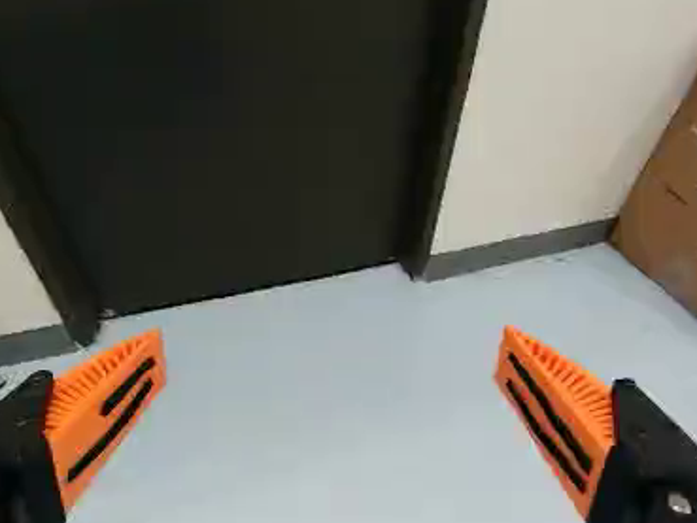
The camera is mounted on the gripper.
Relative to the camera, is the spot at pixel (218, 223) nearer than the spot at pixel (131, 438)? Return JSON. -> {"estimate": false}
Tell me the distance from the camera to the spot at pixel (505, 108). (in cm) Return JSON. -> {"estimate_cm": 106.7}
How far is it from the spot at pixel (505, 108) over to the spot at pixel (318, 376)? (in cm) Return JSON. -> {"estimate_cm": 77.5}
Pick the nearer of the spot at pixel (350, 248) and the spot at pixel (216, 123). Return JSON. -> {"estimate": "spot at pixel (216, 123)"}
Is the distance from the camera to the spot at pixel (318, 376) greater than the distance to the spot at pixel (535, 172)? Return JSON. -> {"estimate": false}
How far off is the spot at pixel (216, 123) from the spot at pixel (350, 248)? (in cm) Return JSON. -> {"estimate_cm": 53.9}
